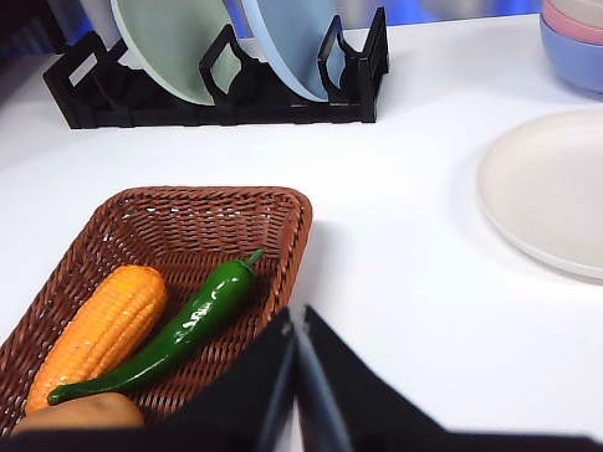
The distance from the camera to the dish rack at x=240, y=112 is 0.648 meters.
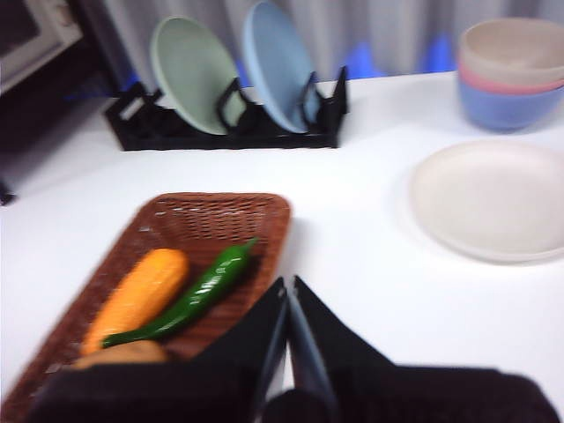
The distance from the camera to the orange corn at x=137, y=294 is 0.388 meters.
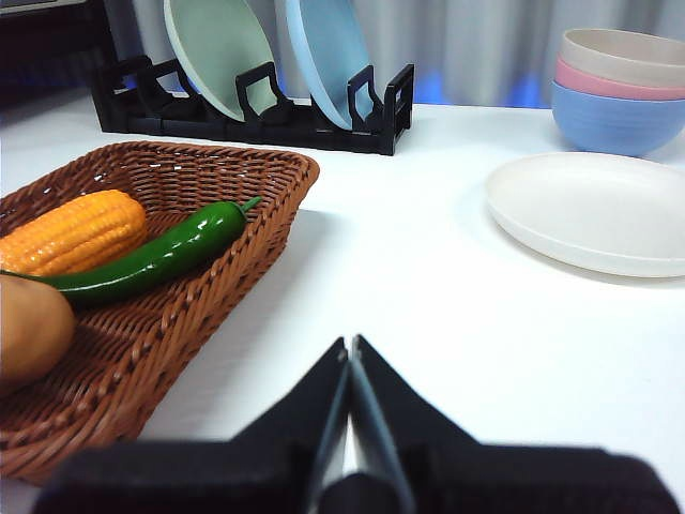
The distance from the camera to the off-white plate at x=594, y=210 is 0.422 meters.
